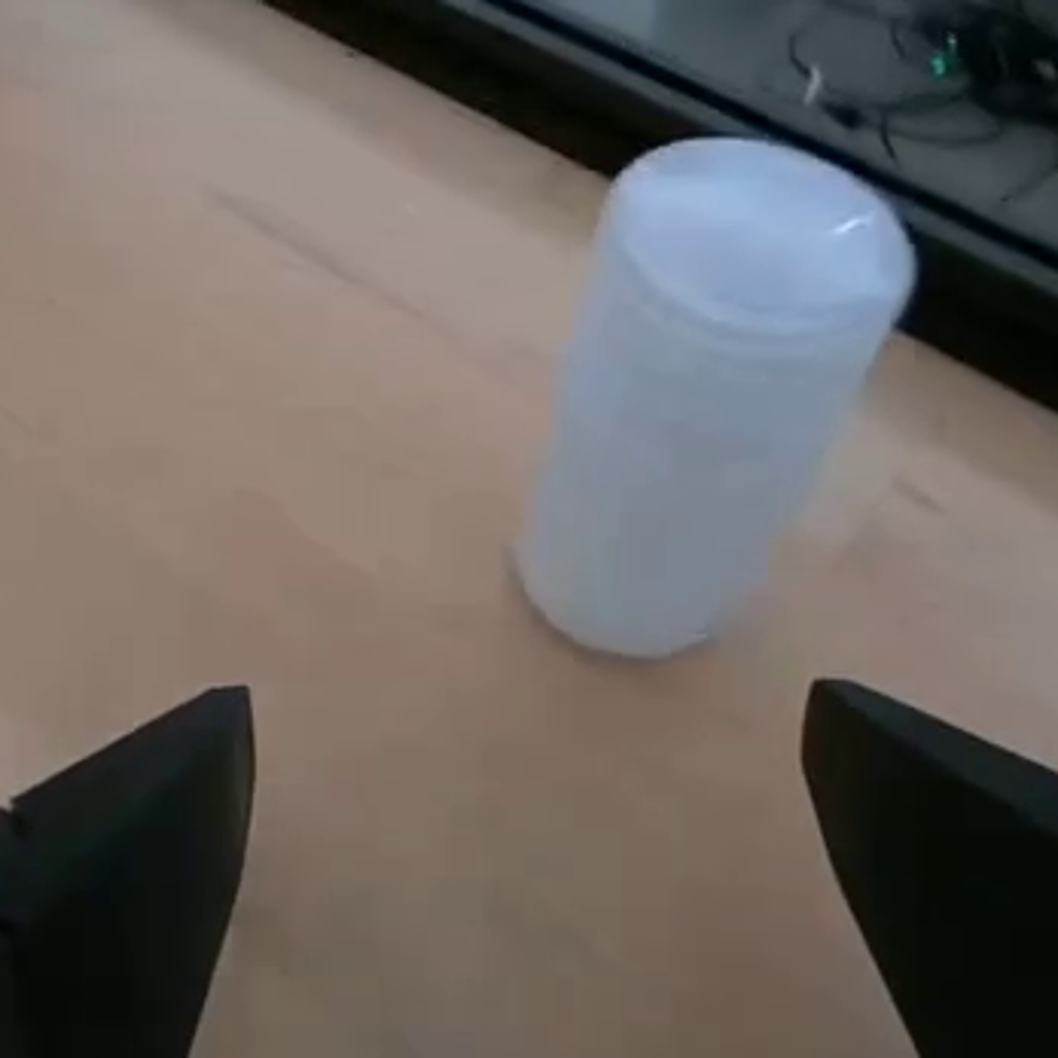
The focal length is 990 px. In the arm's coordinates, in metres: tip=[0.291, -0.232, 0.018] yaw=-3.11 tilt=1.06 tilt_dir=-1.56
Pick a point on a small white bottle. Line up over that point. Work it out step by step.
Small white bottle: pixel (711, 394)
Where the gripper would land: (510, 806)
Error right in the image ≈ 0.015 m
Error up in the image ≈ 0.022 m
Image right, in the arm's axes = (cos(yaw), sin(yaw)) = (cos(-3.11), sin(-3.11)) = (-1.000, -0.032)
Image up, in the arm's axes = (-sin(yaw), cos(yaw)) = (0.032, -1.000)
Move = error right × image right + error up × image up = 0.015 × (-1.000, -0.032) + 0.022 × (0.032, -1.000) = (-0.014, -0.022) m
New position = tip + move = (0.291, -0.232) + (-0.014, -0.022) = (0.277, -0.254) m
Length of the move = √((-0.014)² + (-0.022)²) = 0.026 m
Lined up before the move (within 0.02 m)? 0.026 ≥ 0.02, so no
